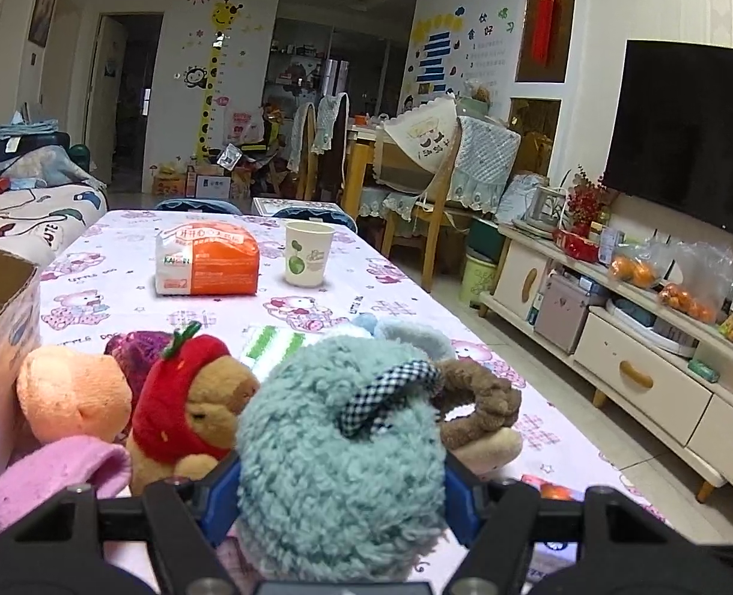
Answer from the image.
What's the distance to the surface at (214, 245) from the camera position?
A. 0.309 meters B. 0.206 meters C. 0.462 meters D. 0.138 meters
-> C.
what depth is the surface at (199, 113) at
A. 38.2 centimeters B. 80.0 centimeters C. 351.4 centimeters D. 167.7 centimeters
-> C.
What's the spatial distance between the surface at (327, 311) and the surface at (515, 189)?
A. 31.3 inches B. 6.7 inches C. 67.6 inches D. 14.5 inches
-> C.
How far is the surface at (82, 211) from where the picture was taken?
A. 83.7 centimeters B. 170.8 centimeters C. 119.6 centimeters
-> C.
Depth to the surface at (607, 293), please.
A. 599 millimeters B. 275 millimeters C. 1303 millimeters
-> C.
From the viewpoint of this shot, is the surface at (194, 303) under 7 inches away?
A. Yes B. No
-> B.
